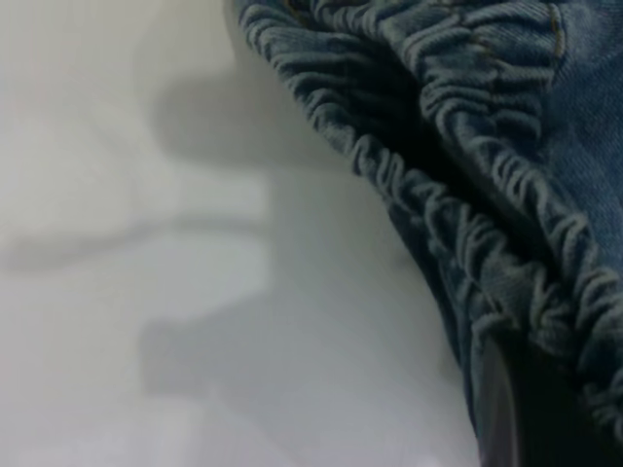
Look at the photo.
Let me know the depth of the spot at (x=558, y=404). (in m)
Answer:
around 0.098m
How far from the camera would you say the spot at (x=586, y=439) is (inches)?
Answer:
around 3.5in
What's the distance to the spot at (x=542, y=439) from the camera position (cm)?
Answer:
around 8.8cm
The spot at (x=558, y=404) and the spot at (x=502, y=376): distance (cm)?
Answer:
around 1.5cm
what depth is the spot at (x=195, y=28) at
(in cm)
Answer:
around 25.4cm
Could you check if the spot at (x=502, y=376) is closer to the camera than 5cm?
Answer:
no
